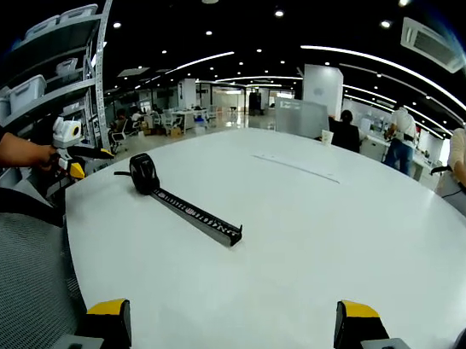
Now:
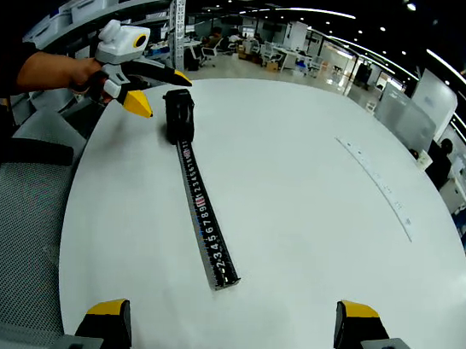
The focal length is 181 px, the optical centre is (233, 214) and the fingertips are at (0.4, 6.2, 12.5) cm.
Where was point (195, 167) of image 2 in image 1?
[173, 199]
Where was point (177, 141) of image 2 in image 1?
[150, 191]
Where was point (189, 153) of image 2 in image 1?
[164, 193]
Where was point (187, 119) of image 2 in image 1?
[152, 175]
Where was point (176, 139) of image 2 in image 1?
[148, 191]
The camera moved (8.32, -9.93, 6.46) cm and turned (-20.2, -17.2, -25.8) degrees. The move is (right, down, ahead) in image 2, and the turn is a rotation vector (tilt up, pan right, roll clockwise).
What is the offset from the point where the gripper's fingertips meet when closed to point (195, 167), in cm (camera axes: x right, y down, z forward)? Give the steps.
In image 1: (173, 199)
Lens distortion: small
With the camera's turn undone = (173, 199) rotated by (20.2, 17.2, 25.8) degrees = (253, 119)
Disparity in x = 253 − 195 = 58 px
Pixels from centre = 253 − 233 = 20 px
Depth = (focal length × move right − pixels from centre × move ahead) / disparity = (181 × 8.32 − 20 × 6.46) / 58 = (1505.92 − 129.2) / 58 = 1376.72 / 58 = 23.7 cm
Right of the camera ≈ -5.2 cm
Down from the camera ≈ -6.4 cm
From the fingertips = (right, down, depth) − fingertips = (-5.2, -6.4, 23.7) − (0.4, 6.2, 12.5) = (-5.6, -12.6, 11.2) cm
If I closed now, would that point be between the fingertips? no
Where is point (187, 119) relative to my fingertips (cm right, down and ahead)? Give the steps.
In image 1: (152, 175)
Lens distortion: large, but it has little effect on this depth
With the camera's turn undone = (152, 175) rotated by (20.2, 17.2, 25.8) degrees = (243, 83)
Disparity in x = 243 − 187 = 56 px
Pixels from centre = 243 − 233 = 10 px
Depth = (focal length × move right − pixels from centre × move ahead) / disparity = (181 × 8.32 − 10 × 6.46) / 56 = (1505.92 − 64.6) / 56 = 1441.32 / 56 = 25.7 cm
Right of the camera ≈ -7.5 cm
Down from the camera ≈ -15.5 cm
From the fingertips = (right, down, depth) − fingertips = (-7.5, -15.5, 25.7) − (0.4, 6.2, 12.5) = (-7.9, -21.7, 13.2) cm
If I closed now, would that point be between the fingertips? no
